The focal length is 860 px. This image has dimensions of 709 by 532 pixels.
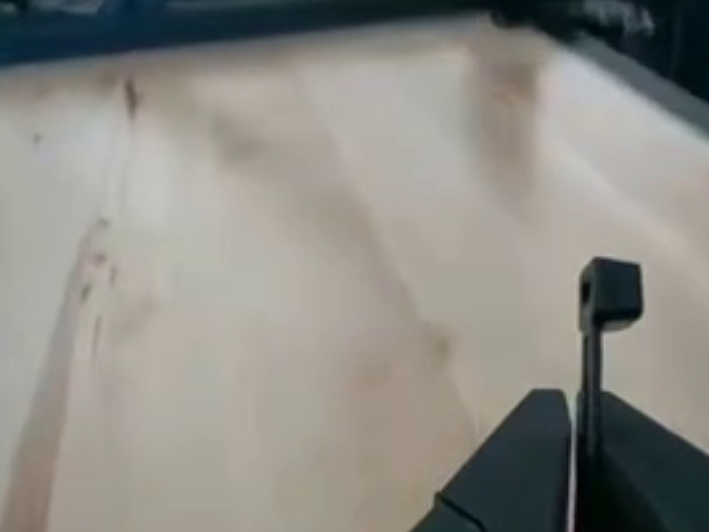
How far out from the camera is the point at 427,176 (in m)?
0.317

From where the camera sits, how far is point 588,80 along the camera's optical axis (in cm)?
39.9

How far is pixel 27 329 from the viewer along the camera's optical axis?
24.9 centimetres

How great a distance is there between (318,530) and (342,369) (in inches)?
2.10

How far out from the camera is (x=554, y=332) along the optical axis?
219 mm

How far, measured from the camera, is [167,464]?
0.192 m

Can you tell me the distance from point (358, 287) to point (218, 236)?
2.39 inches

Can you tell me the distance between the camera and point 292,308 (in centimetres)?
24.4

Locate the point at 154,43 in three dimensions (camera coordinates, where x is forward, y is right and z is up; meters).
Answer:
(0.503, -0.109, 0.124)

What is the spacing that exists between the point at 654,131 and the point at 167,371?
0.219 meters

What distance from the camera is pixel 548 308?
0.230 metres

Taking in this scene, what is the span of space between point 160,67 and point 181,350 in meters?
0.279

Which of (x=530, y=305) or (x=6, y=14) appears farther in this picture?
(x=6, y=14)

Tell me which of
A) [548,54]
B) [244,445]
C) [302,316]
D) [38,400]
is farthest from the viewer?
[548,54]

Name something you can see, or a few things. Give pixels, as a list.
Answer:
- thin black zip tie (601, 326)

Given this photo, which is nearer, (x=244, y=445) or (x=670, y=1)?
(x=244, y=445)

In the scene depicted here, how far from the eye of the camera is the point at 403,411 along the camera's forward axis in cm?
19.9

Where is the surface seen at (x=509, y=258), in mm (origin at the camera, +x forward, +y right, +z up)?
(256, 47, 2)
